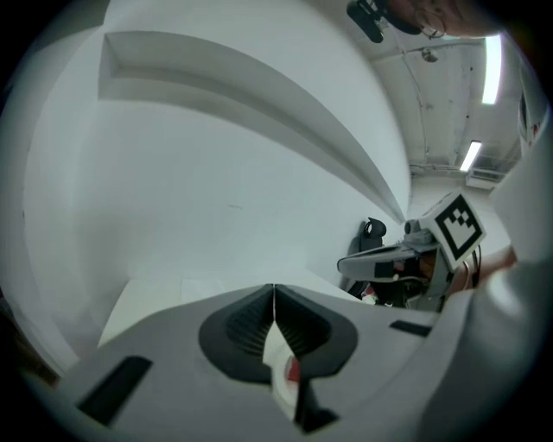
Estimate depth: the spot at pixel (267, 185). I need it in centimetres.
48.2 cm
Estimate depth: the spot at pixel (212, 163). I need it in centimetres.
36.4 cm
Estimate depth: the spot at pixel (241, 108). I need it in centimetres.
36.8 cm
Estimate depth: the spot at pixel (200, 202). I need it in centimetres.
36.6 cm
